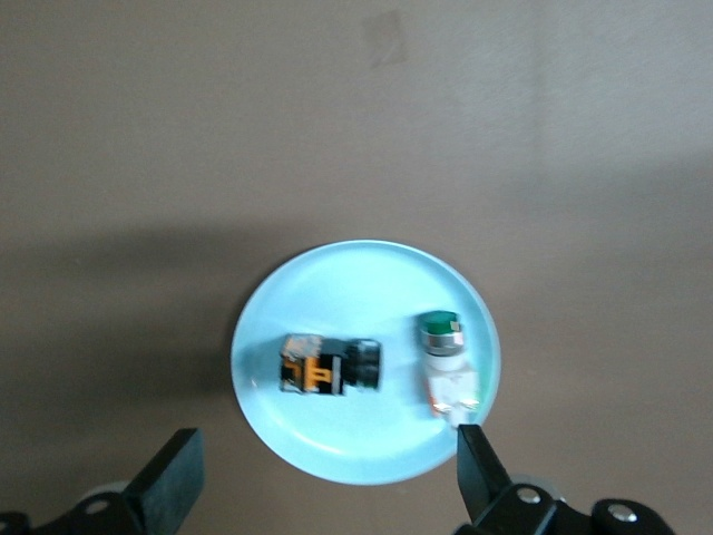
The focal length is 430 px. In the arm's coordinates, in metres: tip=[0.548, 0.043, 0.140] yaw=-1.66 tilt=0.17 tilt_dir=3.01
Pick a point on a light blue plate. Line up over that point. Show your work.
Light blue plate: pixel (364, 289)
Going straight down, the gripper lands at: (346, 308)
Error right in the picture ≈ 0.013 m
Error up in the picture ≈ 0.014 m
Picture right, in the arm's axes = (cos(yaw), sin(yaw)) = (cos(-1.66), sin(-1.66)) = (-0.089, -0.996)
Picture up, in the arm's axes = (-sin(yaw), cos(yaw)) = (0.996, -0.089)
Move = error right * picture right + error up * picture up = 0.013 * (-0.089, -0.996) + 0.014 * (0.996, -0.089) = (0.013, -0.014) m
Goal = tip + move = (0.548, 0.043) + (0.013, -0.014) = (0.561, 0.029) m
Length of the move = sqrt(0.013^2 + (-0.014)^2) = 0.019 m
Lined up to begin with (within 0.02 m)? 0.019 < 0.02, so yes
